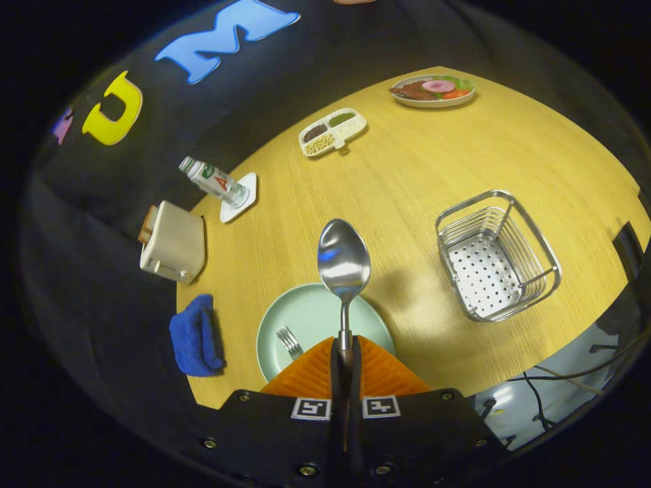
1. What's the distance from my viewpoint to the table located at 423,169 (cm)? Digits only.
30.5
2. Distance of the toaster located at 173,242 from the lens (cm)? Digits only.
43.4
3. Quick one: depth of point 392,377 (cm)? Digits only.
8.4
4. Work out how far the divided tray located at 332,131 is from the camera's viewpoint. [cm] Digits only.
46.0
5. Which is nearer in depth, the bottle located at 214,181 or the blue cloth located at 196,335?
blue cloth
